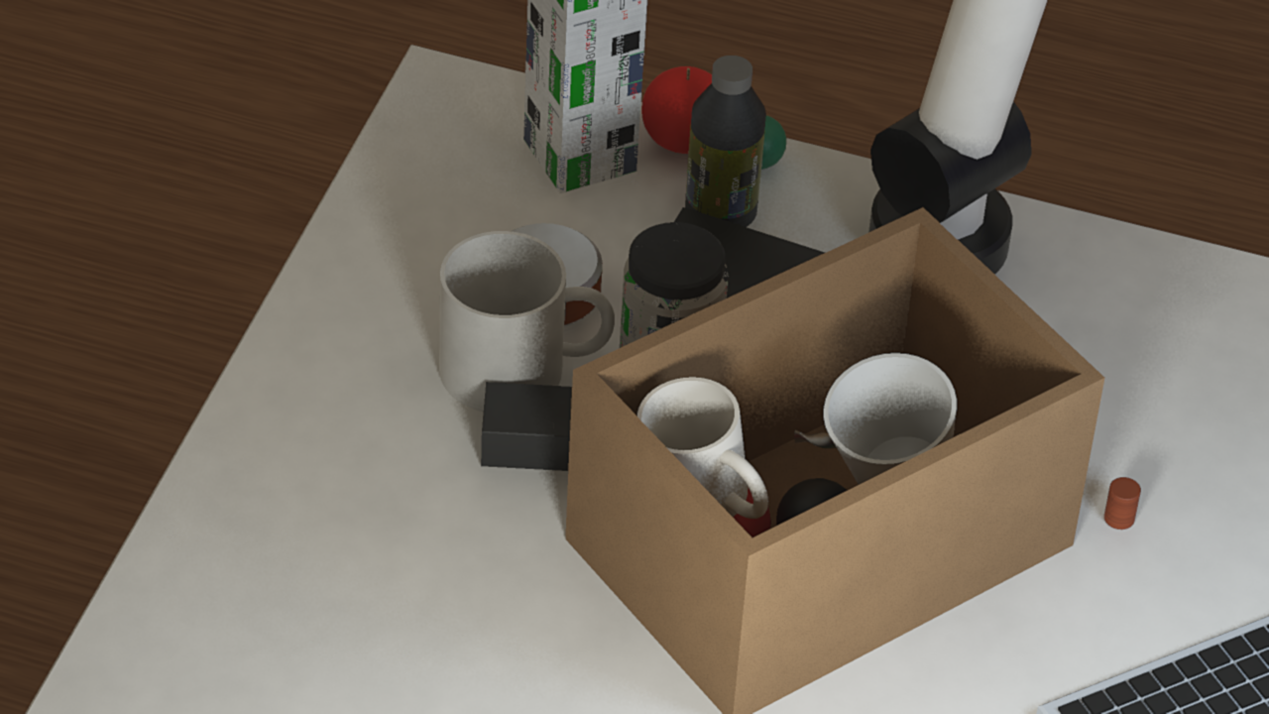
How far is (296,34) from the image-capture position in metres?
4.020

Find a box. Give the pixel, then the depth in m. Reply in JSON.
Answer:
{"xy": [526, 426], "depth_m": 2.657}

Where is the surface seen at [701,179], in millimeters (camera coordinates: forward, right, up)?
(2832, 51, 134)

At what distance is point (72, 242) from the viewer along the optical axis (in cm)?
377.6

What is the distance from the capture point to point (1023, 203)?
290.1 centimetres

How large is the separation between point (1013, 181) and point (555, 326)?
1.311 metres

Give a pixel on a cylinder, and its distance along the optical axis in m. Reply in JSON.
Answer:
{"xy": [1122, 503], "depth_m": 2.642}

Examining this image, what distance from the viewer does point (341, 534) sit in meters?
2.626

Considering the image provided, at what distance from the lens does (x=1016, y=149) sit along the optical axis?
2.782 m

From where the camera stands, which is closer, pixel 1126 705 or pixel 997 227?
pixel 1126 705

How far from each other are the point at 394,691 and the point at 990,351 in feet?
1.579

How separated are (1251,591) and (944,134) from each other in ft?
1.327

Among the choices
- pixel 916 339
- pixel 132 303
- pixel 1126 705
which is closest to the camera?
pixel 1126 705

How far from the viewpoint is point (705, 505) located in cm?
243.0

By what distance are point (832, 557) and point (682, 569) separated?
0.337 feet

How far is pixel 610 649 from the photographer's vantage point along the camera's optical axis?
2562 mm

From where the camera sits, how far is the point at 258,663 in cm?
253.9

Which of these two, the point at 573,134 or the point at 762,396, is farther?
the point at 573,134

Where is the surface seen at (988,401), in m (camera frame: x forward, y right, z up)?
(2.646, 0.251, -0.031)
